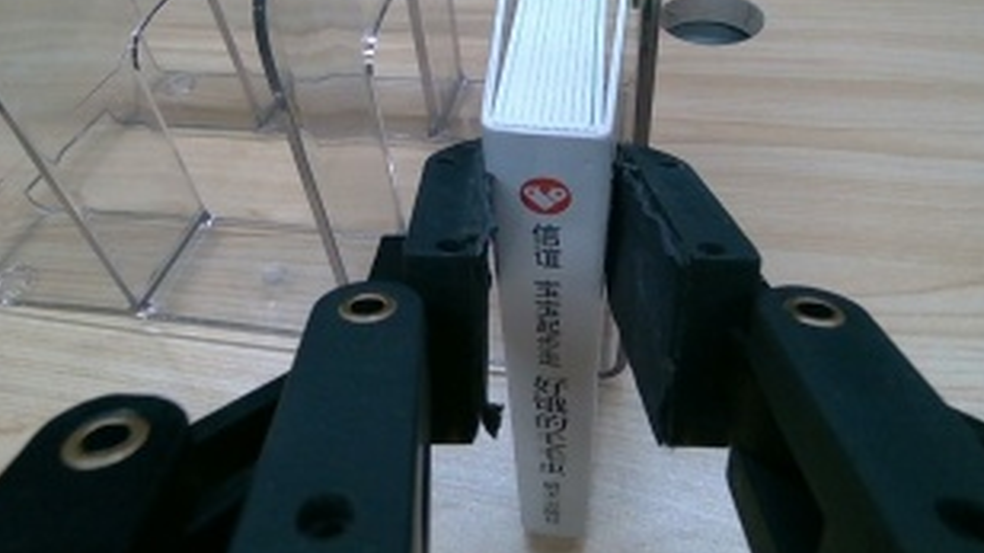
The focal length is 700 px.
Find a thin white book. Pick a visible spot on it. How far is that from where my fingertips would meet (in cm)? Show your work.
Where the fingertips would meet: pixel (549, 219), depth ≈ 11.2 cm
Thin white book: pixel (547, 107), depth ≈ 8.9 cm
Forward = object depth − fingertip depth = 8.9 − 11.2 = -2.3 cm
Right of the fingertips ≈ -0.2 cm
Down from the fingertips ≈ -1.6 cm
Total distance = √(forward² + right² + down²) = √((-2.3)² + (-0.2)² + (-1.6)²) = 2.8 cm
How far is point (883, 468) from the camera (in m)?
0.05
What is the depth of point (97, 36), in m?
0.20
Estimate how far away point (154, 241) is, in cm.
23.4
